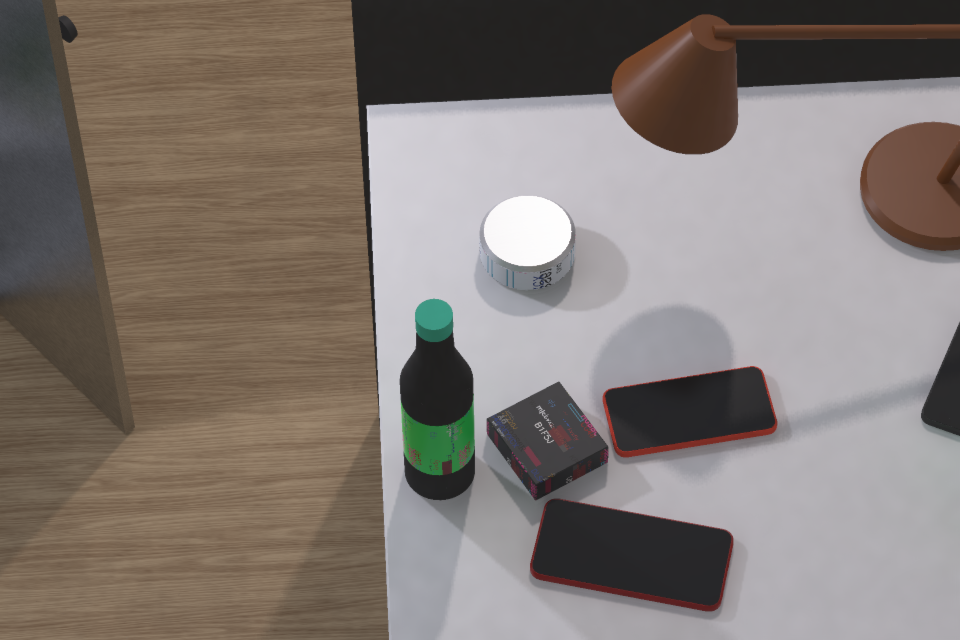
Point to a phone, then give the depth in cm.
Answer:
(632,554), 255.3 cm

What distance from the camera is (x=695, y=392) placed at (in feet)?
8.676

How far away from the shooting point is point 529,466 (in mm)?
2582

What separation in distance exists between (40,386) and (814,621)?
127.6 centimetres

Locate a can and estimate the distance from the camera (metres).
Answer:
(527,242), 2.704 metres

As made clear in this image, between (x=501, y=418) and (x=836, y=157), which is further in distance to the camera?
(x=836, y=157)

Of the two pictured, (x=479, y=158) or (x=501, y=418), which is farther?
(x=479, y=158)

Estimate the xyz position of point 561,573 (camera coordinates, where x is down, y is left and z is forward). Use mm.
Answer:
(210, -67, 2543)

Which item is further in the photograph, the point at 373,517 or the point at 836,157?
the point at 373,517

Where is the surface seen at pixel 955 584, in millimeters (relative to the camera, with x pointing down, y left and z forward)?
(219, -393, 2543)

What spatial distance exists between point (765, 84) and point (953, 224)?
35.1 cm

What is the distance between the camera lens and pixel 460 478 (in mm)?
2577

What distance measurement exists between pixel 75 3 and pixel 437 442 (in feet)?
4.911

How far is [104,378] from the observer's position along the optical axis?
3416mm

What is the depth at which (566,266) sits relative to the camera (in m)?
2.713

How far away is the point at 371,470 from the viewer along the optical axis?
345.3 centimetres

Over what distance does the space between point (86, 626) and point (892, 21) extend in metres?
1.102

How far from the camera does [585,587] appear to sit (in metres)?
2.541

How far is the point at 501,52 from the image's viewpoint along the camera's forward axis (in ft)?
9.701
